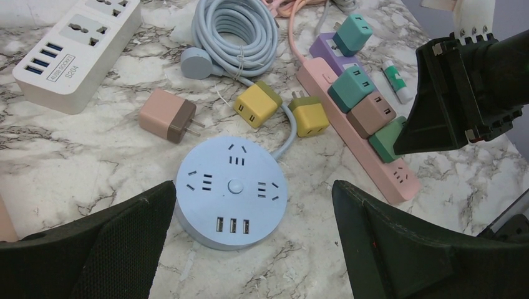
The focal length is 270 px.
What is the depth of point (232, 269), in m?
0.25
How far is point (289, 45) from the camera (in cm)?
42.2
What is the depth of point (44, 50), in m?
0.24
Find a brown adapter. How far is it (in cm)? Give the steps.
Pixel: (168, 111)
Endpoints: (164, 138), (181, 98)
Size in the image = sqrt((181 - 164)^2 + (138 - 98)^2) = 43 px
True size ≈ 4.4 cm
Depth = focal length * true size / size in the image = 270 * 4.4 / 43 = 27.6 cm
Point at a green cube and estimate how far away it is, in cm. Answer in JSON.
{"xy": [382, 140], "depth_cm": 32.4}
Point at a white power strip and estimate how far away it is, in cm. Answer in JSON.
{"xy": [59, 74], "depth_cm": 23.7}
